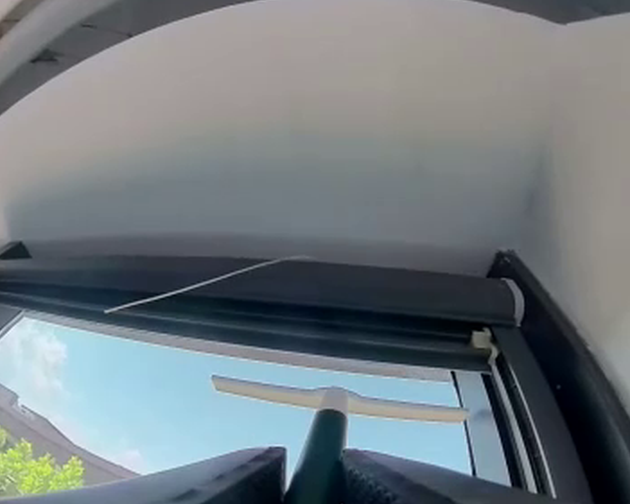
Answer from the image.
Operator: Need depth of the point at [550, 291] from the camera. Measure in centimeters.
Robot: 21.6 cm
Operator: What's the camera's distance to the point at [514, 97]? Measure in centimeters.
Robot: 23.2 cm
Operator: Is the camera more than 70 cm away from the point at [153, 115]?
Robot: No
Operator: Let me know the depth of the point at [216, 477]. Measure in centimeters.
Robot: 6.0 cm
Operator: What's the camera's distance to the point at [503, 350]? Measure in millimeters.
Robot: 192 mm
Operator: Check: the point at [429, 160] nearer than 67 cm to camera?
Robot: Yes
